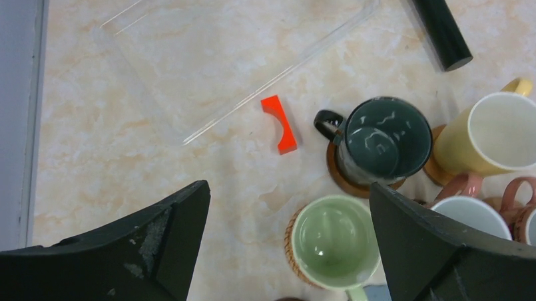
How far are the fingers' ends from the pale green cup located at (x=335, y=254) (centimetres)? It measures 23.2 cm.
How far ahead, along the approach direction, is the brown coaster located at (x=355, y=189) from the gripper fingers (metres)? Roughly 0.118 m.
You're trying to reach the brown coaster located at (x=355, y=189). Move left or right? Right!
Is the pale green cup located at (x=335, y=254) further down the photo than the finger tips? Yes.
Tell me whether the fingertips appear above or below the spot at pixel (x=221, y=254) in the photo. In the photo, the fingertips are above the spot at pixel (x=221, y=254).
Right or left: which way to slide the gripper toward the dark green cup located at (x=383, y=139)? It's right for the dark green cup located at (x=383, y=139).
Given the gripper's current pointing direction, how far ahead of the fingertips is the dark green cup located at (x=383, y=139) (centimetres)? That'd be 17.5 cm.
